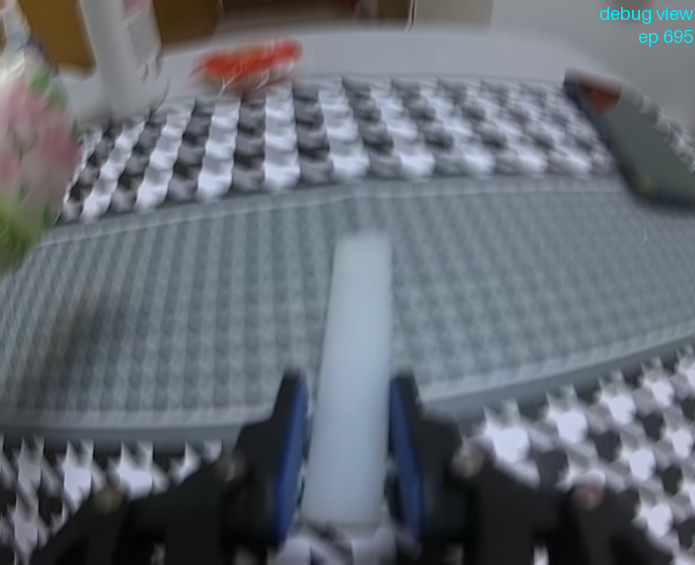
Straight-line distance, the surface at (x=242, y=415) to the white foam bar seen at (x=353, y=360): 41 mm.
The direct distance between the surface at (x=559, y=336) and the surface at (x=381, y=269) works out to 75 mm.
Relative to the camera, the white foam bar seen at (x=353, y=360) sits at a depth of 129 mm.
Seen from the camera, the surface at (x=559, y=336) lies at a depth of 144 mm.
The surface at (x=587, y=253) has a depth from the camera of 172 mm.
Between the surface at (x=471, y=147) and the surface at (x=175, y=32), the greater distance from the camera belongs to the surface at (x=175, y=32).
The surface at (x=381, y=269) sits 155 mm from the camera.
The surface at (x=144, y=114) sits 265 mm from the camera.
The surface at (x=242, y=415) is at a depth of 127 mm.
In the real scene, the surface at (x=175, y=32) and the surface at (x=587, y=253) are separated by 2439 mm, point to point.
